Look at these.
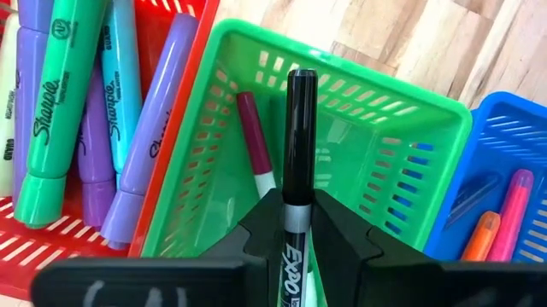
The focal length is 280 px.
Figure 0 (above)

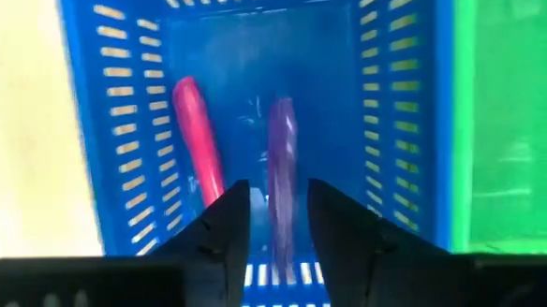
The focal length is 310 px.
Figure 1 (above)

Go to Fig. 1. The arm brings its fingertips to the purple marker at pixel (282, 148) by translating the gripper 4 mm to the right, 2 mm up and 37 mm forward.
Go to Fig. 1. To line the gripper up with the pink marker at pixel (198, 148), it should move 35 mm to the left and 2 mm up.
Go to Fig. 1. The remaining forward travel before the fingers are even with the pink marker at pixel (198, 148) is 37 mm.
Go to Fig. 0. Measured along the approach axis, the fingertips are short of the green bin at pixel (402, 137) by 46 mm.
